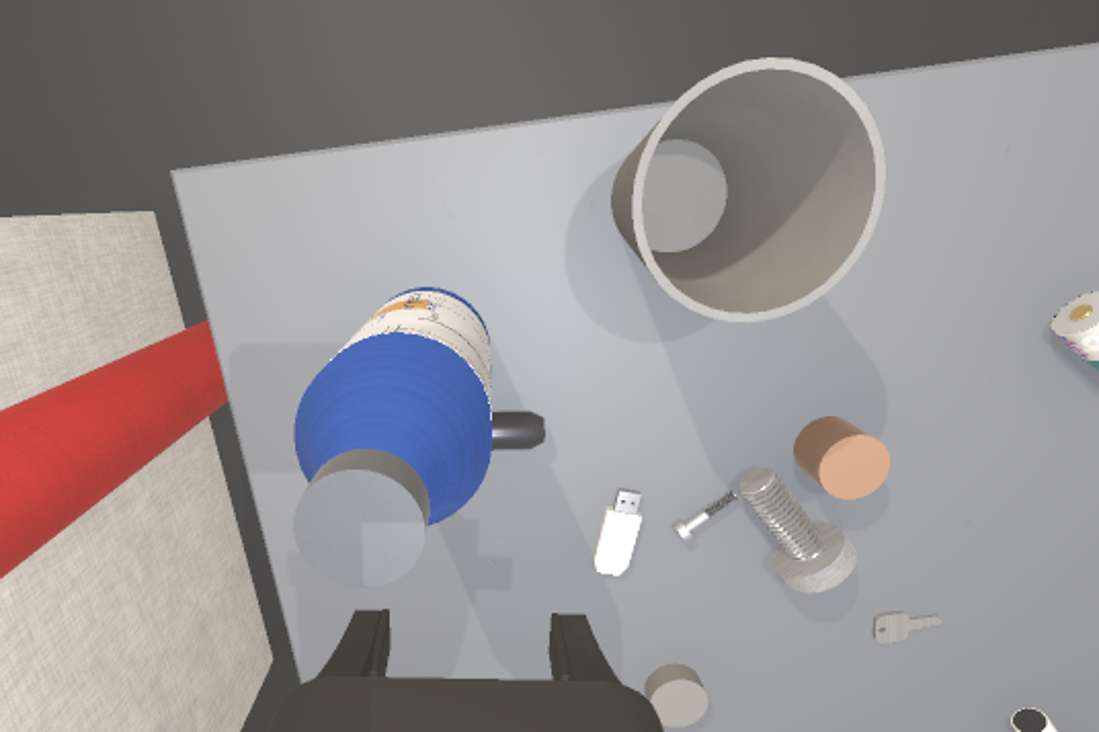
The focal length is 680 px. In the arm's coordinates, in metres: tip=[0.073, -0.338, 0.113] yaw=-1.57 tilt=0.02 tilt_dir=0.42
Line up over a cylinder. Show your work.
Cylinder: pixel (841, 458)
Going straight down, the gripper lands at: (479, 389)
Offset right in the image ≈ 0.174 m
Offset up in the image ≈ -0.021 m
Image right, in the arm's axes = (cos(yaw), sin(yaw)) = (cos(-1.57), sin(-1.57)) = (0.001, -1.000)
Image up, in the arm's axes = (-sin(yaw), cos(yaw)) = (1.000, 0.001)
Move = offset right × image right + offset up × image up = 0.174 × (0.001, -1.000) + (-0.021) × (1.000, 0.001) = (-0.021, -0.174) m
New position = tip + move = (0.073, -0.338) + (-0.021, -0.174) = (0.052, -0.512) m
Length of the move = √((-0.021)² + (-0.174)²) = 0.175 m
Lined up already (within 0.02 m)? 0.175 ≥ 0.02, so no
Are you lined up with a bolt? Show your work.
Bolt: pixel (702, 517)
Going straight down, the gripper lands at: (479, 389)
Offset right in the image ≈ 0.119 m
Offset up in the image ≈ -0.065 m
Image right, in the arm's axes = (cos(yaw), sin(yaw)) = (cos(-1.57), sin(-1.57)) = (0.001, -1.000)
Image up, in the arm's axes = (-sin(yaw), cos(yaw)) = (1.000, 0.001)
Move = offset right × image right + offset up × image up = 0.119 × (0.001, -1.000) + (-0.065) × (1.000, 0.001) = (-0.065, -0.119) m
New position = tip + move = (0.073, -0.338) + (-0.065, -0.119) = (0.008, -0.457) m
Length of the move = √((-0.065)² + (-0.119)²) = 0.136 m
Lined up (within 0.02 m)? 0.136 ≥ 0.02, so no
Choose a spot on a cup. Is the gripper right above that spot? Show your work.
Cup: pixel (753, 189)
Going straight down, the gripper lands at: (479, 389)
Offset right in the image ≈ 0.113 m
Offset up in the image ≈ 0.098 m
Image right, in the arm's axes = (cos(yaw), sin(yaw)) = (cos(-1.57), sin(-1.57)) = (0.001, -1.000)
Image up, in the arm's axes = (-sin(yaw), cos(yaw)) = (1.000, 0.001)
Move = offset right × image right + offset up × image up = 0.113 × (0.001, -1.000) + 0.098 × (1.000, 0.001) = (0.098, -0.113) m
New position = tip + move = (0.073, -0.338) + (0.098, -0.113) = (0.171, -0.451) m
Length of the move = √(0.098² + (-0.113)²) = 0.150 m
Lined up (within 0.02 m)? 0.150 ≥ 0.02, so no
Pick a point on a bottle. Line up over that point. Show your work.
Bottle: pixel (398, 415)
Going straight down, the gripper lands at: (479, 389)
Offset right in the image ≈ -0.021 m
Offset up in the image ≈ 0.037 m (measured parallel to the ground, though from here the point appears below the landing spot)
Image right, in the arm's axes = (cos(yaw), sin(yaw)) = (cos(-1.57), sin(-1.57)) = (0.001, -1.000)
Image up, in the arm's axes = (-sin(yaw), cos(yaw)) = (1.000, 0.001)
Move = offset right × image right + offset up × image up = -0.021 × (0.001, -1.000) + 0.037 × (1.000, 0.001) = (0.037, 0.021) m
New position = tip + move = (0.073, -0.338) + (0.037, 0.021) = (0.110, -0.317) m
Length of the move = √(0.037² + 0.021²) = 0.043 m
Lined up already (within 0.02 m)? 0.043 ≥ 0.02, so no
